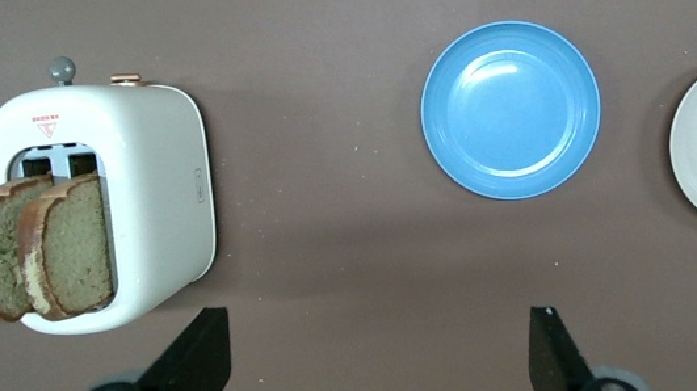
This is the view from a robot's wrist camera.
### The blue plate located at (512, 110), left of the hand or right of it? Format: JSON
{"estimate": "right"}

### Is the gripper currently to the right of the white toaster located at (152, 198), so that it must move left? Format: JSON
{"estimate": true}

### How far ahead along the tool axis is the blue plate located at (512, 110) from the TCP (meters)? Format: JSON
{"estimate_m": 0.423}

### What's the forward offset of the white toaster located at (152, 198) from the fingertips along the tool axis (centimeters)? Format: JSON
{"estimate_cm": 29.7}

